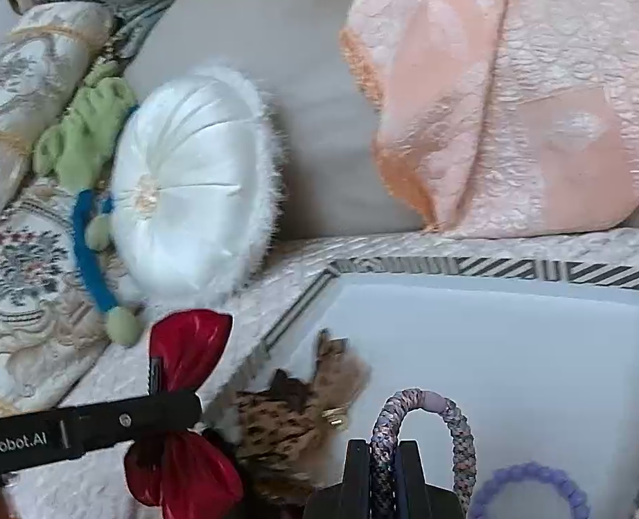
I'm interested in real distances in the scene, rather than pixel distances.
point (247,359) distance from point (254,331):
12.0 centimeters.
point (134,95) depth estimate:
83.6 centimeters.
measured depth of point (41,125):
75.8 centimeters.
distance from camera to point (247,359):
38.2 centimeters.
point (591,247) camera range:
35.6 centimeters.
real distance point (41,125) to point (134,95):
21.6 centimeters.
